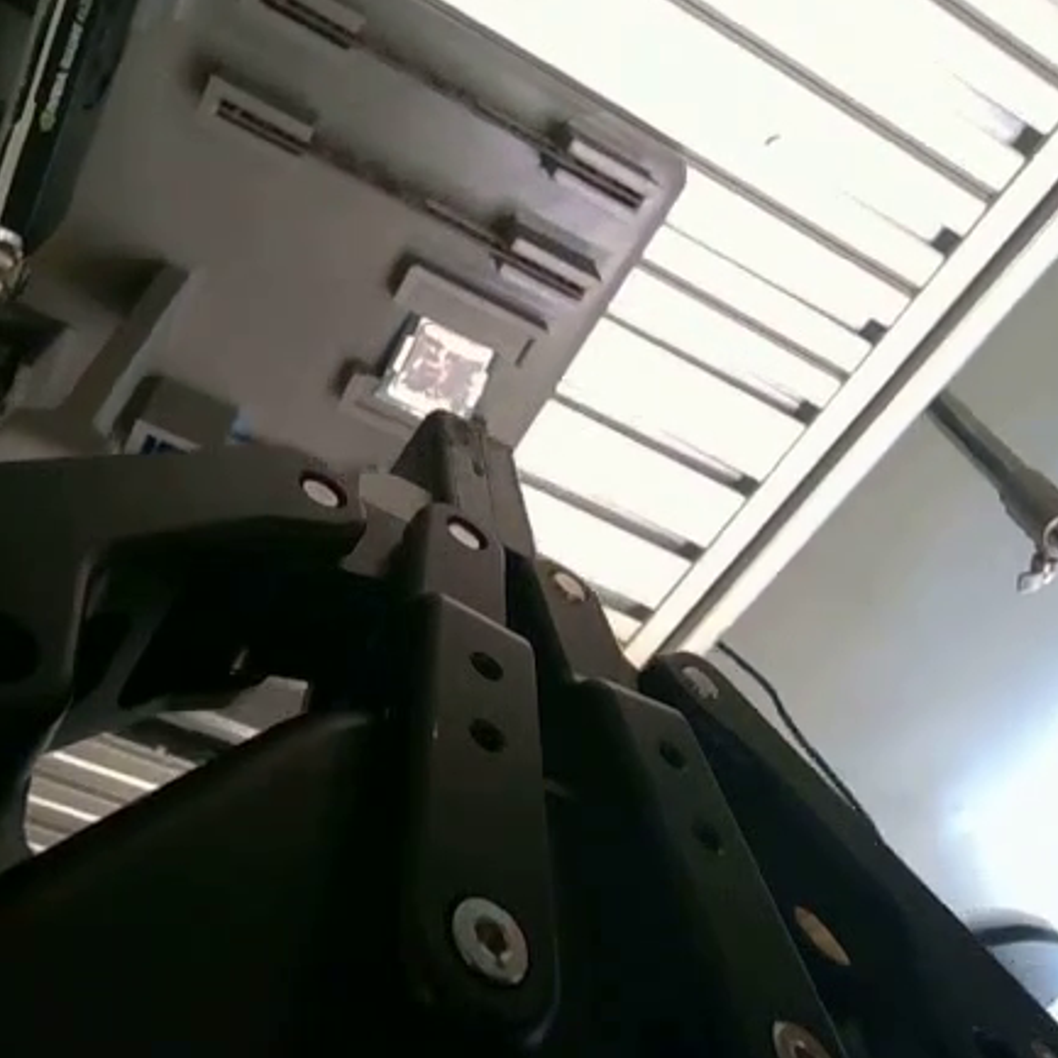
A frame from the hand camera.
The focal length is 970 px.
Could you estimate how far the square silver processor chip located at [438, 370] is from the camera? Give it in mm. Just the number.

364

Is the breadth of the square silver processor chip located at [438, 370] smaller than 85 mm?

Yes.

